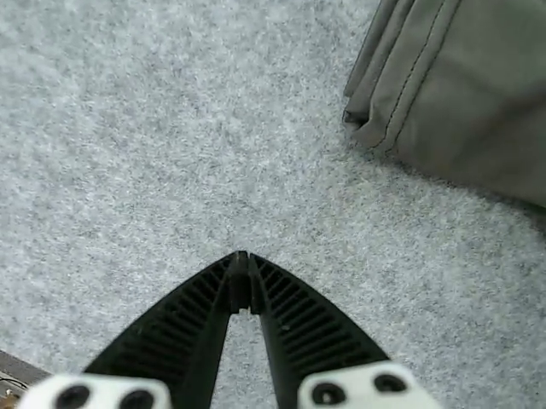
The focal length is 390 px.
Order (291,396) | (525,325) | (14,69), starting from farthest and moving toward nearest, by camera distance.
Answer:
(525,325)
(14,69)
(291,396)

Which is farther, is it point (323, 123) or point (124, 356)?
point (323, 123)

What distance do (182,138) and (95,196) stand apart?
57 millimetres

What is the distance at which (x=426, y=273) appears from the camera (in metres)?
0.219

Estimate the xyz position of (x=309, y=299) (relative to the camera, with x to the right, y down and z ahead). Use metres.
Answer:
(0.012, 0.027, 0.103)

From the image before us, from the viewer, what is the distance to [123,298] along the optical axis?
0.229 m

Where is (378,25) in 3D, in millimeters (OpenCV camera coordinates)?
(50, -76, 170)

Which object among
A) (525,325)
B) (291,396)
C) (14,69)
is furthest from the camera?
(525,325)

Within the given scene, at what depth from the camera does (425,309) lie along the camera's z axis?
229 mm

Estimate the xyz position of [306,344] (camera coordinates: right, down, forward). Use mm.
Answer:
(10, 33, 88)

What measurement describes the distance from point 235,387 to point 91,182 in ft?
0.526

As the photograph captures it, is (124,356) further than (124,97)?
No

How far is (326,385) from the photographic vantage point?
7.3cm

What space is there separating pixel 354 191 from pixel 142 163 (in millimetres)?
110

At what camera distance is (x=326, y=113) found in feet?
0.610

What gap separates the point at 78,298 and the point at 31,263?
0.033m

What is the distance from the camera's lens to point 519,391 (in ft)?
0.843

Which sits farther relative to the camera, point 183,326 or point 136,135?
point 136,135

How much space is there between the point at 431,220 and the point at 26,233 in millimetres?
219

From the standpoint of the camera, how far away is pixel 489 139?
17.9 centimetres

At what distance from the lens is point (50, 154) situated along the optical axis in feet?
0.641

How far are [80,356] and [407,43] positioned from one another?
0.257 meters

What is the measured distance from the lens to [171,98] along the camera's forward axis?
0.184 metres
